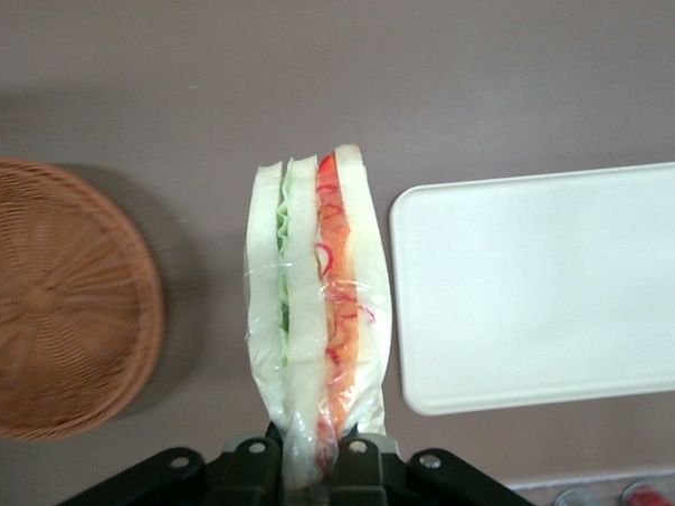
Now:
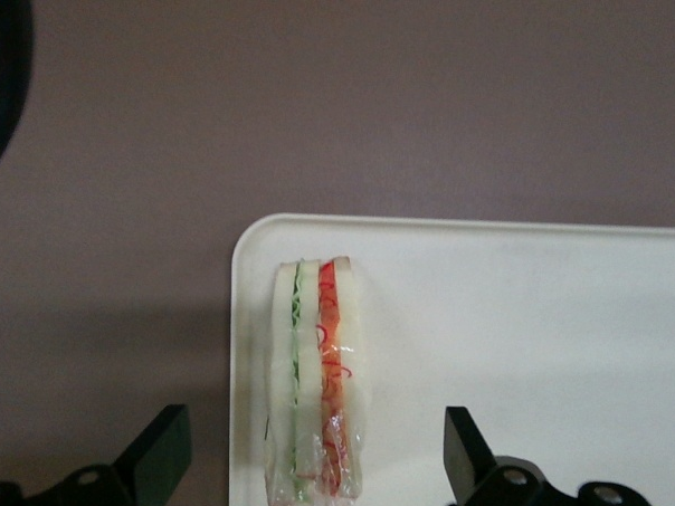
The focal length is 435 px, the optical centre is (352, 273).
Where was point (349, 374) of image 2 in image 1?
moved
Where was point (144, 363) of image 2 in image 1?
hidden
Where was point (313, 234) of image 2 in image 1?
[435, 191]
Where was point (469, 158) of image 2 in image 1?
[529, 129]
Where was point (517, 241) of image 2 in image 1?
[564, 180]
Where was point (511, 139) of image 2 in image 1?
[556, 112]
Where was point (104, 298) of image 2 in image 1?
hidden
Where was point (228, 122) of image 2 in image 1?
[377, 129]
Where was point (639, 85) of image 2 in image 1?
[644, 61]
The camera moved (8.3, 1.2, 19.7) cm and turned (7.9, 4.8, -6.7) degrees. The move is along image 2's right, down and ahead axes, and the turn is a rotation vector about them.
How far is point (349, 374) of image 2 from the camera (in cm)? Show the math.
In image 1: it moved, so can't triangulate
Estimated depth ~ 24.9 cm
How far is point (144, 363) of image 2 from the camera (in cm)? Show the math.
In image 1: hidden, so can't triangulate
Estimated depth ~ 28.7 cm
